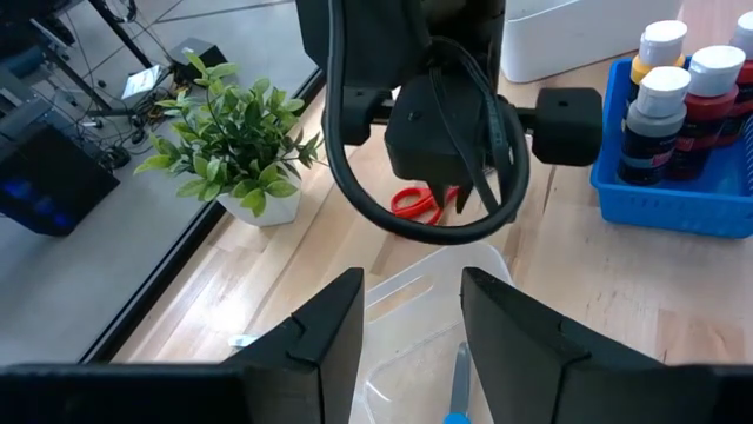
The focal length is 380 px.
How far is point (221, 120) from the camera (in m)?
0.353
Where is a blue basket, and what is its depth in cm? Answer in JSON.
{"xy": [701, 206], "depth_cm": 24.4}
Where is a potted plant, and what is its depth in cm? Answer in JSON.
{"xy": [239, 151], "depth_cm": 36.1}
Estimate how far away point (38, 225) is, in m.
2.212
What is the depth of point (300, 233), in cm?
41.3
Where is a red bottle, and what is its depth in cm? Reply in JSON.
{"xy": [718, 60], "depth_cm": 24.2}
